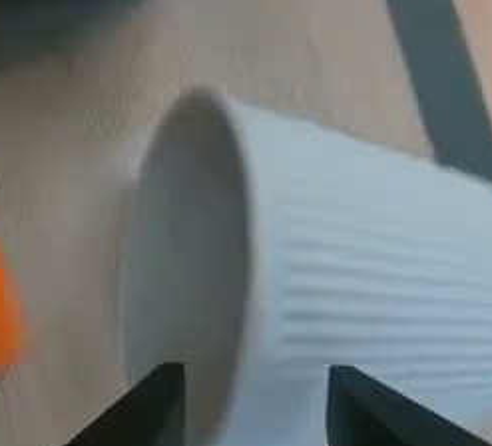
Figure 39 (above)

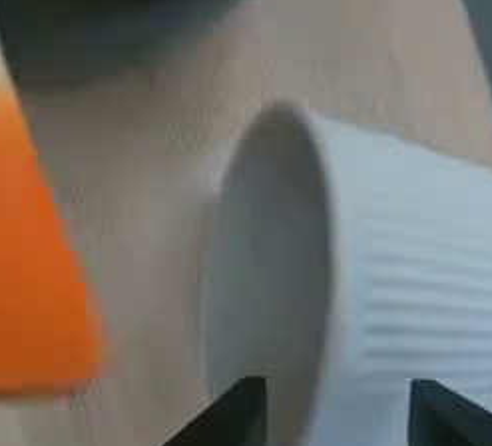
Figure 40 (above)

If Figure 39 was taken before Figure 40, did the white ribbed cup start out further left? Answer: yes
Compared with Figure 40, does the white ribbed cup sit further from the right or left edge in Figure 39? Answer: right
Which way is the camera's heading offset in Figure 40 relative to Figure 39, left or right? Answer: left
